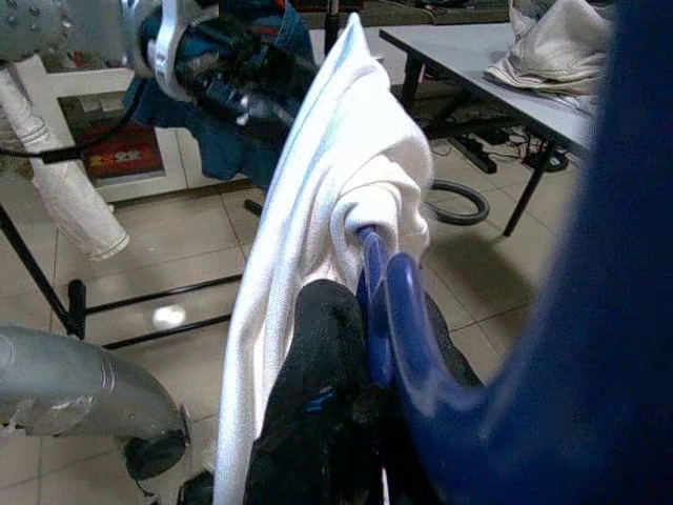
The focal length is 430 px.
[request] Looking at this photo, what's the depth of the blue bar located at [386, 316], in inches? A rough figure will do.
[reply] Close to 3 in.
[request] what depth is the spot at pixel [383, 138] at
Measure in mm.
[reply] Around 134 mm.
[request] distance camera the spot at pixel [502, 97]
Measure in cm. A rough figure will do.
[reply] The camera is 74 cm from the spot at pixel [502, 97].
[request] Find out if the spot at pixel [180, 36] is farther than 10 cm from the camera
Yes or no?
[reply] Yes
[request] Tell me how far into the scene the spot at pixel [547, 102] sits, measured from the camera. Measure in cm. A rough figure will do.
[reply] The camera is 71 cm from the spot at pixel [547, 102].
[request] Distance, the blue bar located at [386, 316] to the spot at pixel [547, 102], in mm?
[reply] Close to 763 mm.
